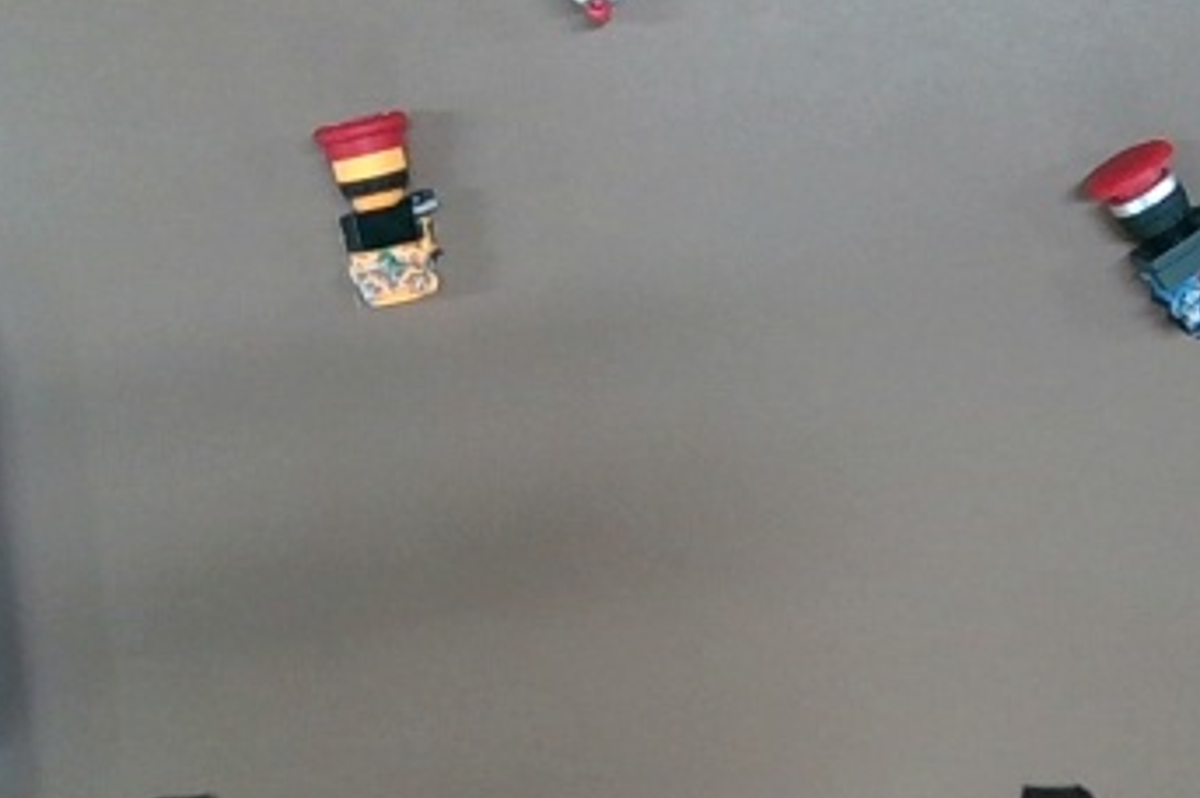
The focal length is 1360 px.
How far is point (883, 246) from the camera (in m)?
0.577
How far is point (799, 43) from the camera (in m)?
0.565
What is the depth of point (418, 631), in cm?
60.3
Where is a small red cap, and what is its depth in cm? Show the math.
Location: (1128, 176)
Opposite edges: (1093, 198), (1169, 148)
Span in the image = √((1169 - 1093)² + (198 - 148)²) = 91 px
True span ≈ 3.6 cm
Depth = focal length × true span / span in the image = 1360 × 3.6 / 91 = 53.8 cm
